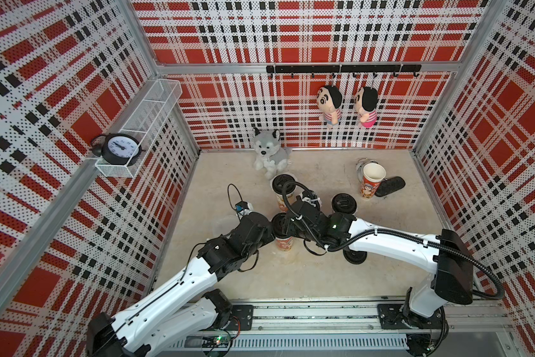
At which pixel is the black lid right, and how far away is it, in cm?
(346, 201), 82.3 cm
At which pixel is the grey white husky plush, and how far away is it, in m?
(271, 156), 1.050 m
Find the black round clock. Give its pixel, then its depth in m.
(120, 149), 0.652 m
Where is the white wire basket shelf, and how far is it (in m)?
(131, 148), 0.676 m
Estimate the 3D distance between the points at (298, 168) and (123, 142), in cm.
70.7
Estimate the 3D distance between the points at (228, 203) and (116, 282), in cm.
44.4
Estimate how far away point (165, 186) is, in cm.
100.3
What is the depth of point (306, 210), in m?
0.570
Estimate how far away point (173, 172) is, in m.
1.069
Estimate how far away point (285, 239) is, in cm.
75.0
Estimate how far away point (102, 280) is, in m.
0.671
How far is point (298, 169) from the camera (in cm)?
115.4
